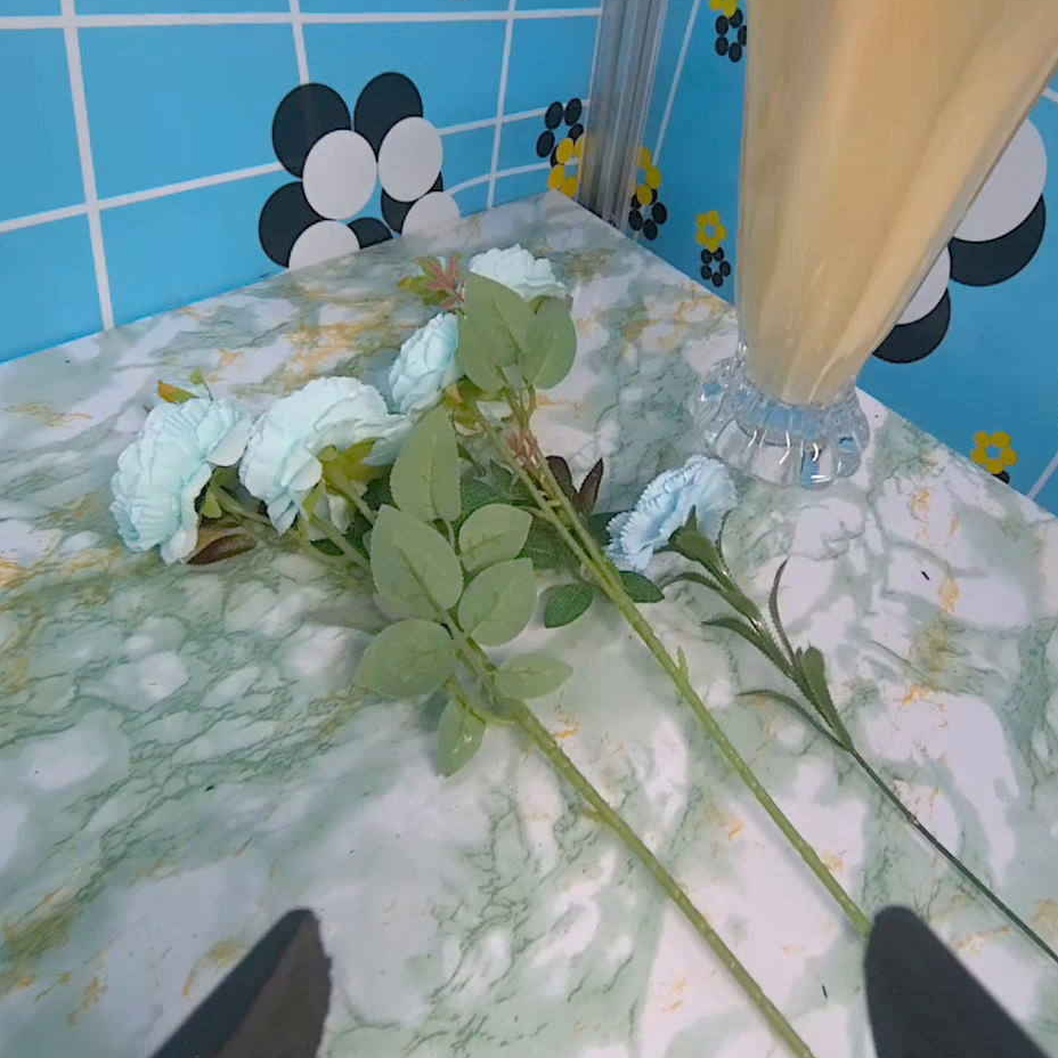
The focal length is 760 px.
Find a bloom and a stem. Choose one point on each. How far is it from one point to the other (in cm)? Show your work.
Bloom: at (193, 436), depth ≈ 34.3 cm
Stem: at (519, 716), depth ≈ 31.9 cm
Gap across the image ≈ 18.6 cm
Depth gap = 34.3 - 31.9 = 2.4 cm
Distance = √(gap across the image² + depth gap²) = √(18.6² + 2.4²) = 18.8 cm
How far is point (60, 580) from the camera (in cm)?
34.3
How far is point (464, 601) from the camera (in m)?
0.331
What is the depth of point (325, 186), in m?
0.515
